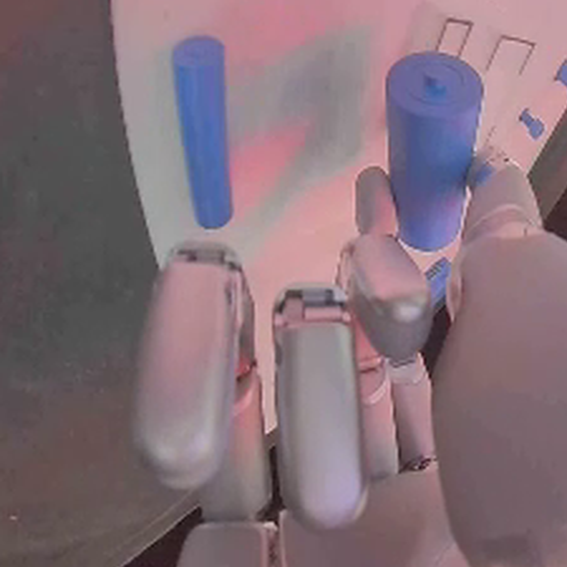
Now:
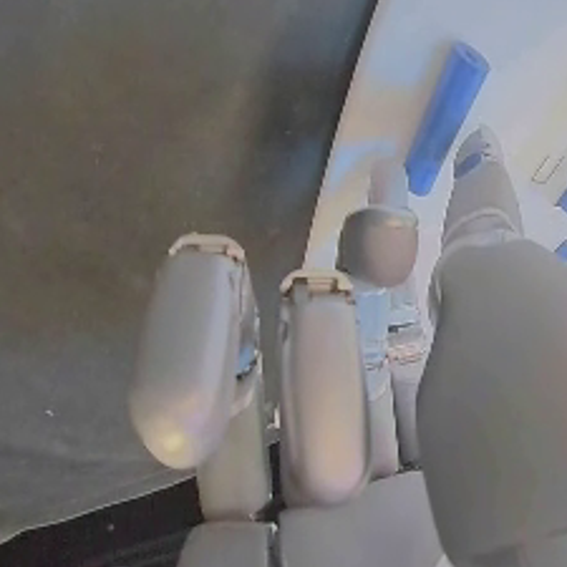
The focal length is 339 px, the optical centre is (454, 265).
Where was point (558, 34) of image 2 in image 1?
out of view
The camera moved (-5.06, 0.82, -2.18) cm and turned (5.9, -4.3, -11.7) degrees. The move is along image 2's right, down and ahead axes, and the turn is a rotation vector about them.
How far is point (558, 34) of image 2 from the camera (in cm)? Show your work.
Match in image 1: out of view, so can't triangulate
Estimated depth ≈ 13.3 cm
